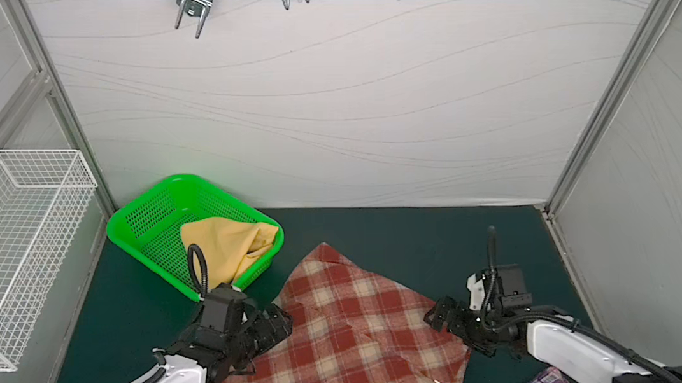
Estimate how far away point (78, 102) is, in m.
1.021
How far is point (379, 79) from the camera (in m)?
0.994
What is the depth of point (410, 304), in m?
1.016
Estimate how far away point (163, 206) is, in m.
1.186
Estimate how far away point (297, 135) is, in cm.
110.3
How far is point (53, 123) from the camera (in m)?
1.019
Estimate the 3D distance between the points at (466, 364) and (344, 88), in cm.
63.3
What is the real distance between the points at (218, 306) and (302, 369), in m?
0.312
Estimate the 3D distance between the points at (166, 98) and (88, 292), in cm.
47.7
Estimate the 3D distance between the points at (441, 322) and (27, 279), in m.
0.671
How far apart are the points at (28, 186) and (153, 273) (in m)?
0.285
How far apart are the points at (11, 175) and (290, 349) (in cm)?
60.4
